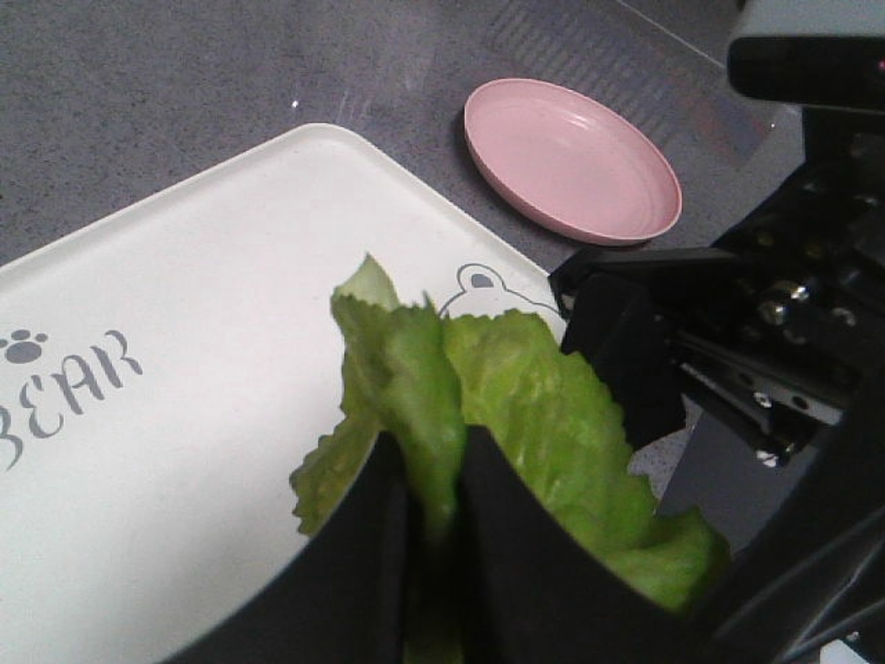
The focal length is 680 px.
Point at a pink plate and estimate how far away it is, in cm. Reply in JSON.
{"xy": [557, 152], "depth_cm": 59.5}
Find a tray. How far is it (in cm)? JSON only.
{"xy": [170, 342], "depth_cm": 35.7}
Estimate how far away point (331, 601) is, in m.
0.07
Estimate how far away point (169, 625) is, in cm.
27.5
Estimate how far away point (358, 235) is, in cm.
45.3
